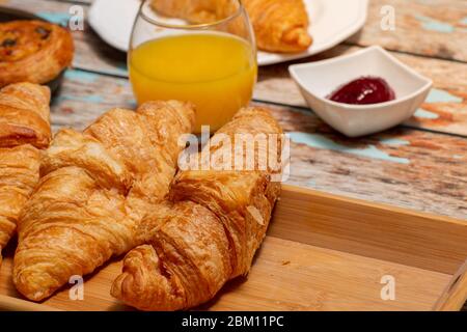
The true width of the orange juice at pixel (196,74) is 9cm.
From the image, the width of the croissant at pixel (204,224) is estimated at 6cm.
Between the croissant at pixel (204,224) and the white ceramic bowl at pixel (352,71), the object deeper in the scene is the white ceramic bowl.
The real-world length of the red jam at pixel (363,91) comes to approximately 5cm.
Straight-line distance, the white ceramic bowl at pixel (352,71) to the orange juice at pixel (196,74): 14cm.
